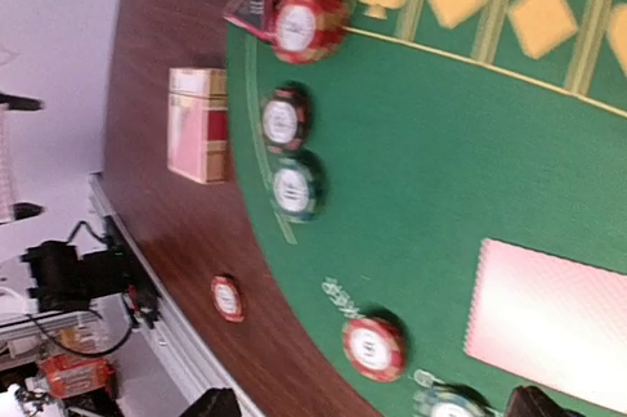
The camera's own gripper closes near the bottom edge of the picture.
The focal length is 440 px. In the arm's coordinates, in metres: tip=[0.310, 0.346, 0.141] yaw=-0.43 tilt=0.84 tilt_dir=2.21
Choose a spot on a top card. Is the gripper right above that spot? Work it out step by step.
Top card: pixel (574, 327)
Going straight down, the gripper lands at: (556, 295)
Error right in the image ≈ 0.010 m
Error up in the image ≈ -0.014 m
Image right, in the arm's axes = (cos(yaw), sin(yaw)) = (cos(-0.43), sin(-0.43)) = (0.909, -0.417)
Image up, in the arm's axes = (-sin(yaw), cos(yaw)) = (0.417, 0.909)
Move = error right * image right + error up * image up = 0.010 * (0.909, -0.417) + (-0.014) * (0.417, 0.909) = (0.003, -0.017) m
New position = tip + move = (0.310, 0.346) + (0.003, -0.017) = (0.313, 0.329) m
Length of the move = sqrt(0.003^2 + (-0.017)^2) = 0.017 m
Lined up (within 0.02 m)? 0.017 < 0.02, so yes
